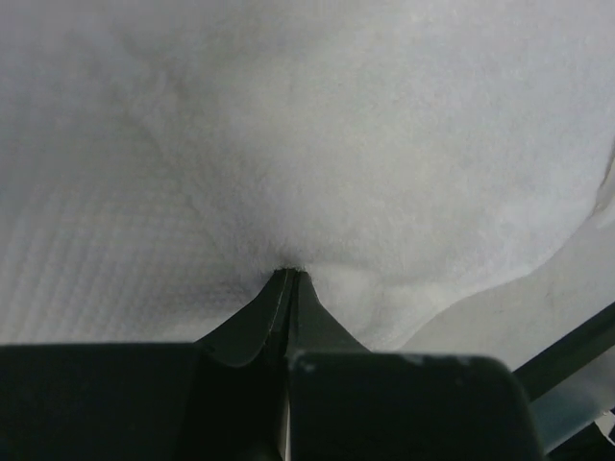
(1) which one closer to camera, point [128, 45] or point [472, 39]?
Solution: point [128, 45]
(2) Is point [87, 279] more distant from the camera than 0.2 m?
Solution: No.
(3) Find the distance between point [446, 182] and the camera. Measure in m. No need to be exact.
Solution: 0.16
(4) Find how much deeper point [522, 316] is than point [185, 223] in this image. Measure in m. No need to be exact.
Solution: 0.16
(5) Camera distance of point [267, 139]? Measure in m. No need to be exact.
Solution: 0.12
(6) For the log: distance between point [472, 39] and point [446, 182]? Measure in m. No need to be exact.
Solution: 0.06
